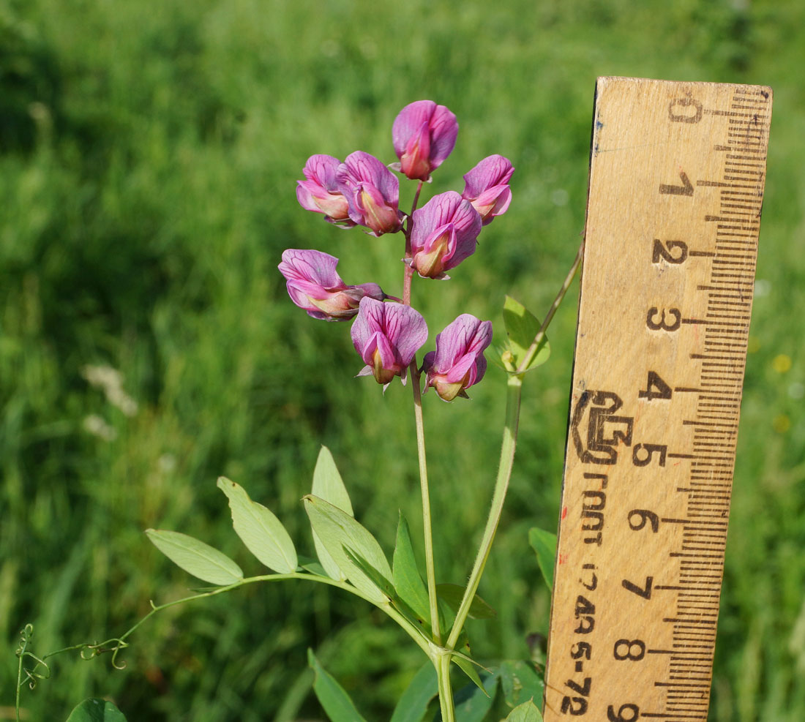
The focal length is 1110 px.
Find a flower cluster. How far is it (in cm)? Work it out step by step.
Pixel: (424, 248)
Edge pixels: (402, 381), (407, 105)
Size in the image = sqrt((407 - 402)^2 + (381 - 105)^2) = 276 px
Real size ≈ 4.1 cm
Distance = focal length * real size / size in the image = 1110 * 4.1 / 276 = 16.5 cm
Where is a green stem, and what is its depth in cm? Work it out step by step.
Pixel: (507, 454)
Edge pixels: (452, 647), (581, 245)
Size in the image = sqrt((581 - 452)^2 + (647 - 245)^2) = 422 px
Real size ≈ 6.3 cm
Distance = focal length * real size / size in the image = 1110 * 6.3 / 422 = 16.6 cm
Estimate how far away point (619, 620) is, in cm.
17.4
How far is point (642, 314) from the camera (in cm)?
16.9
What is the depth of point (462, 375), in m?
0.162
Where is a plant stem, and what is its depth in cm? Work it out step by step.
Pixel: (421, 441)
Edge pixels: (418, 183), (437, 644)
Size in the image = sqrt((437 - 418)^2 + (644 - 183)^2) = 461 px
Real size ≈ 6.7 cm
Distance = focal length * real size / size in the image = 1110 * 6.7 / 461 = 16.1 cm
